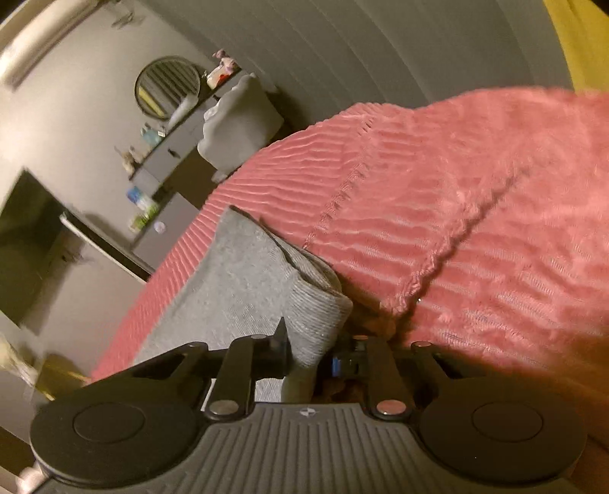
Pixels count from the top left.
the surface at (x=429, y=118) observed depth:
9 inches
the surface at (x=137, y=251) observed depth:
60 inches
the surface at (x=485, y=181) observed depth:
6 inches
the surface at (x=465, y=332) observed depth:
5 inches
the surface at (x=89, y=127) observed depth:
55 inches
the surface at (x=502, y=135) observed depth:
7 inches
